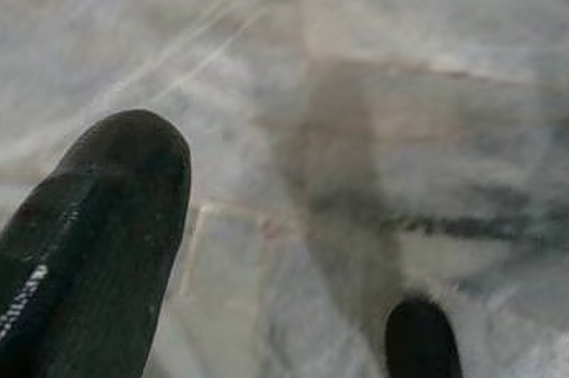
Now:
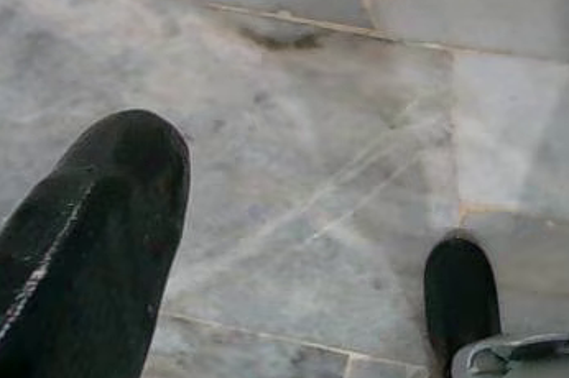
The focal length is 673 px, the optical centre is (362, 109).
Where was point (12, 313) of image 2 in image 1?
on the gripper
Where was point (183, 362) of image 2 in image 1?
hidden
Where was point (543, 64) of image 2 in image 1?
out of view
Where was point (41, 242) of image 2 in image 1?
on the gripper
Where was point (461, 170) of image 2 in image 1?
[306, 22]
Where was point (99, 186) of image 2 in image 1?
on the gripper
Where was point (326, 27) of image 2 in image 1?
out of view
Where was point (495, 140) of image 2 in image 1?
out of view
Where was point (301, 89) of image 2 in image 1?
out of view
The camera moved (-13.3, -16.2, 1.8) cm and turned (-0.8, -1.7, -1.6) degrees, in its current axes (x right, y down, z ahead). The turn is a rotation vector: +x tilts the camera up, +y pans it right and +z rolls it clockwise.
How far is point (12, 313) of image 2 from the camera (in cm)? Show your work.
Same point in image 1: it moves with the camera, so can't triangulate
Depth by eye ≈ 5.8 cm
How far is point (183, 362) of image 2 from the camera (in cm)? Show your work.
Same point in image 1: hidden, so can't triangulate
Depth by eye ≈ 67.9 cm
